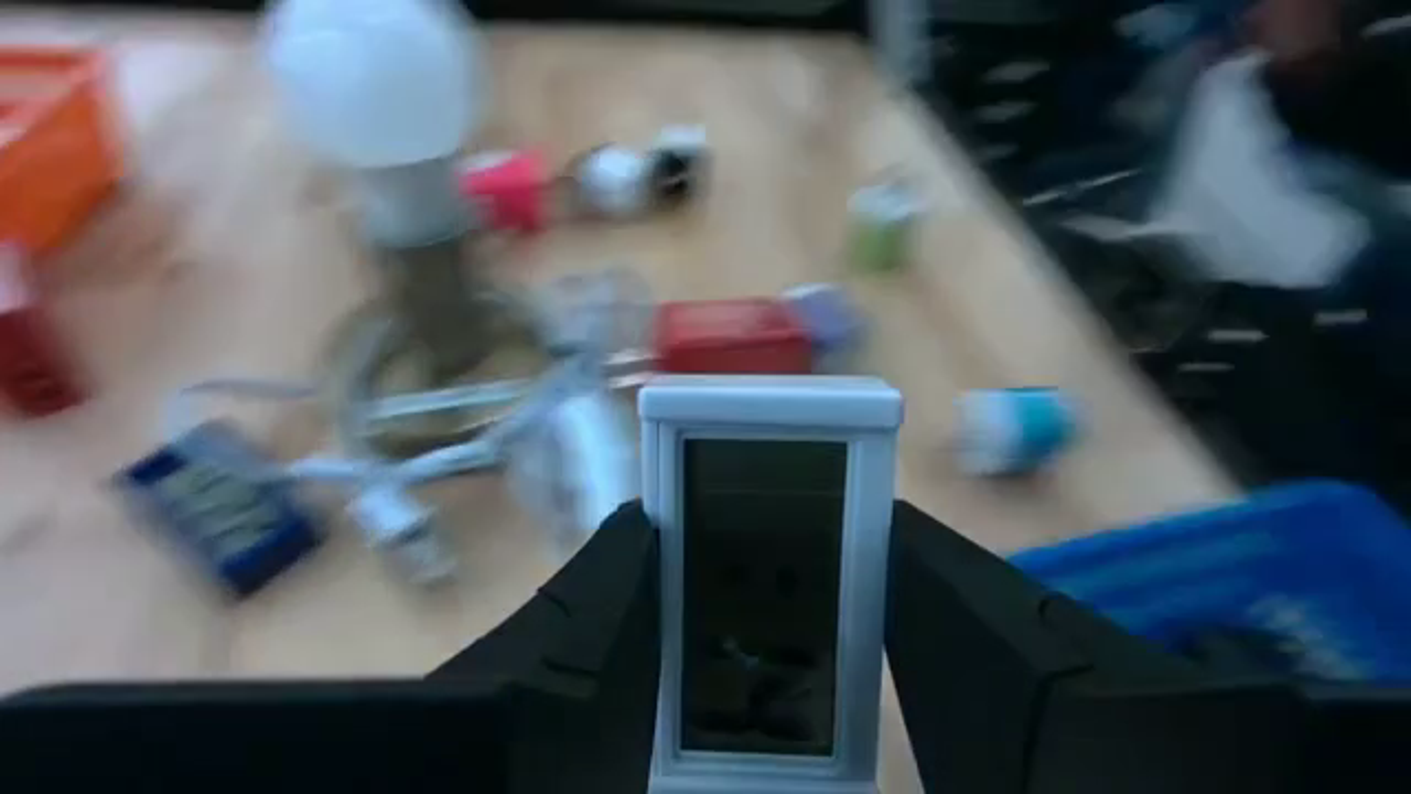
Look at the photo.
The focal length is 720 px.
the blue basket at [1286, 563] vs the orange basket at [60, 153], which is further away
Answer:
orange basket
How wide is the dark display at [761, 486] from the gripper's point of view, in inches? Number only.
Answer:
0.8
